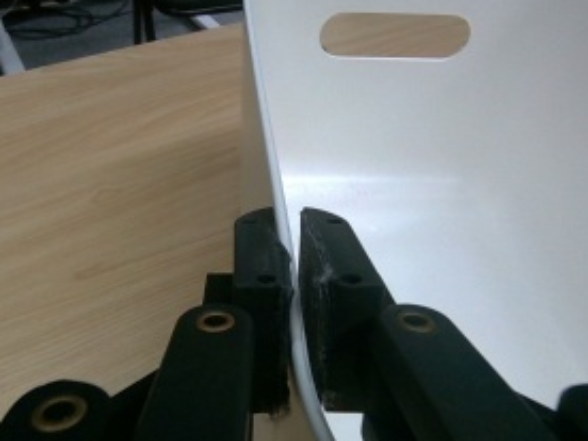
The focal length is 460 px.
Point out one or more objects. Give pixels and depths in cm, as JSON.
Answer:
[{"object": "tub", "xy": [476, 192], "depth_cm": 31.3}]

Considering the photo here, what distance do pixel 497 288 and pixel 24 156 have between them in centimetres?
32.1

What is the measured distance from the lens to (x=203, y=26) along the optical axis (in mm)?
1709

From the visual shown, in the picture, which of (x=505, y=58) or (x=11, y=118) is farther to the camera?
(x=11, y=118)

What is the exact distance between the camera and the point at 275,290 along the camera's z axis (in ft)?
0.258

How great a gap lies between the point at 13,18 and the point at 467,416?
223.5cm

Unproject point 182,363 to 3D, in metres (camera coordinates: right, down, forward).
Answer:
(-0.016, 0.020, 0.062)

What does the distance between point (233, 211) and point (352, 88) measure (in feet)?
0.345

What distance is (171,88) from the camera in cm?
39.7

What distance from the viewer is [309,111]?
0.950 feet

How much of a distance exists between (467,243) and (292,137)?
12.5 centimetres

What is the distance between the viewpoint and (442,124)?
302mm

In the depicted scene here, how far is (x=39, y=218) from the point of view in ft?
0.905

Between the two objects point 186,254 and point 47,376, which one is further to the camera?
point 186,254

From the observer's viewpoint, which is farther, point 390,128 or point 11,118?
point 11,118

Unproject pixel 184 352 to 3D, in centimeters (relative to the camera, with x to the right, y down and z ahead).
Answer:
(-1.6, 1.9, 6.4)

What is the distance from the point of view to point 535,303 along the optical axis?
0.263 metres

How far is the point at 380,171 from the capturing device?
313mm
